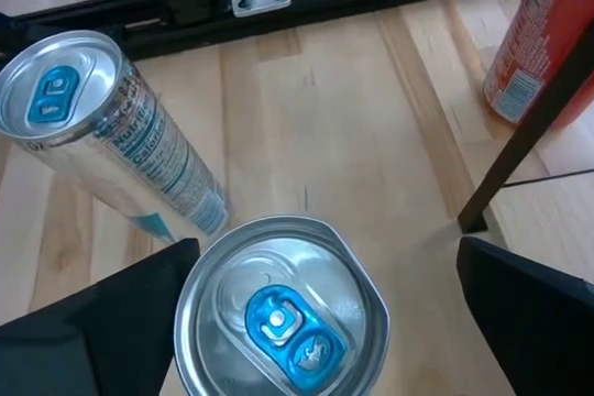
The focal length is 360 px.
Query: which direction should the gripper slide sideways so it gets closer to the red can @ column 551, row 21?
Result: Right.
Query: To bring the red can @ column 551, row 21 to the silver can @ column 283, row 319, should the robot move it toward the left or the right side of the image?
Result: Left.
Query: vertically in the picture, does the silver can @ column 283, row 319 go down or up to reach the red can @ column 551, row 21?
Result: Up.
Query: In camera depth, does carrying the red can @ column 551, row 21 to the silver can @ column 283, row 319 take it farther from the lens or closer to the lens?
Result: Closer.
